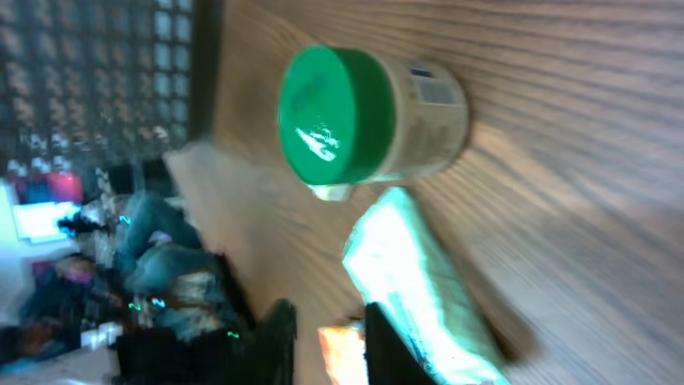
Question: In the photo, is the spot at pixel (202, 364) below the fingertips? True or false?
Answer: true

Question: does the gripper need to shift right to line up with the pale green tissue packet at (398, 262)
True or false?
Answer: true

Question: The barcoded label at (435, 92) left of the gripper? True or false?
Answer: false

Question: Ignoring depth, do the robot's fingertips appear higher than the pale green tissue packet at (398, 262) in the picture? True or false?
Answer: false

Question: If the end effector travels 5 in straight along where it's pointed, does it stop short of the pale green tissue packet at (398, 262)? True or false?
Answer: false

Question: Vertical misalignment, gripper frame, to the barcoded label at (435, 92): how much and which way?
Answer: up: 1.8 in

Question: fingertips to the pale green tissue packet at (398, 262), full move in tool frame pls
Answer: right: 1.4 in / down: 2.3 in / forward: 4.2 in

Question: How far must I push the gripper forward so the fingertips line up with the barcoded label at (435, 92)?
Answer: about 4.0 in

